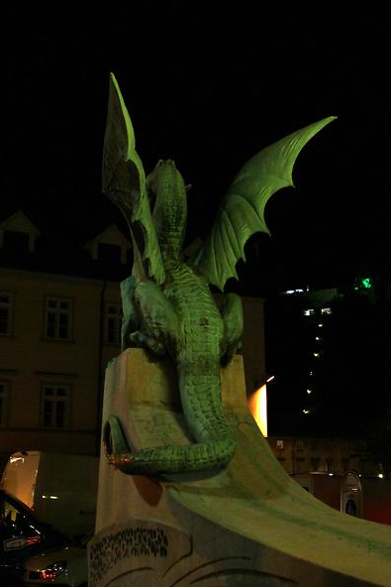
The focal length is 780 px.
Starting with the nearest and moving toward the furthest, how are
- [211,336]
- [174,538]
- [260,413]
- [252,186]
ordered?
[174,538] → [211,336] → [252,186] → [260,413]

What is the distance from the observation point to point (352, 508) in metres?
17.2

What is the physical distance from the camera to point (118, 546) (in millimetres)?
5070

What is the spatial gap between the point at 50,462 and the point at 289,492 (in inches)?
485

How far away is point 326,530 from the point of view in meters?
3.91

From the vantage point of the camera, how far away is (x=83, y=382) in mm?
28569

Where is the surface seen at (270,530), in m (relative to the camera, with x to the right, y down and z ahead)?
(0.37, 1.15, 3.82)

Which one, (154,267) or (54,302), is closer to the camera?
(154,267)

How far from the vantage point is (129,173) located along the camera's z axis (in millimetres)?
5789

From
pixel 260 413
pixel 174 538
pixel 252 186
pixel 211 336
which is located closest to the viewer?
pixel 174 538

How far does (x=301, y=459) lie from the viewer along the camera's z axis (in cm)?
3633

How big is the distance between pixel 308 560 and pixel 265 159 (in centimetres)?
388

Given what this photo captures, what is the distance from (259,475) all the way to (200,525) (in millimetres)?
1000

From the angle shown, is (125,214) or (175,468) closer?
(175,468)

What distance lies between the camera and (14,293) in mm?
28010

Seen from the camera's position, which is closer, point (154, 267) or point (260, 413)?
point (154, 267)

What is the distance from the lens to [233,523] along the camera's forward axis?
12.9 feet

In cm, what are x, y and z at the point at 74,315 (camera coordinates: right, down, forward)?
(-445, 82, 2886)

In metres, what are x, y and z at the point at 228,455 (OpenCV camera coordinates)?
(0.20, 0.98, 4.74)

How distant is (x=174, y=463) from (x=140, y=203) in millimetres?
2055

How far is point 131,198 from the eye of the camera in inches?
234

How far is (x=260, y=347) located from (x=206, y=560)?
28.5 m

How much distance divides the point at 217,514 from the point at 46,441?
24182 mm
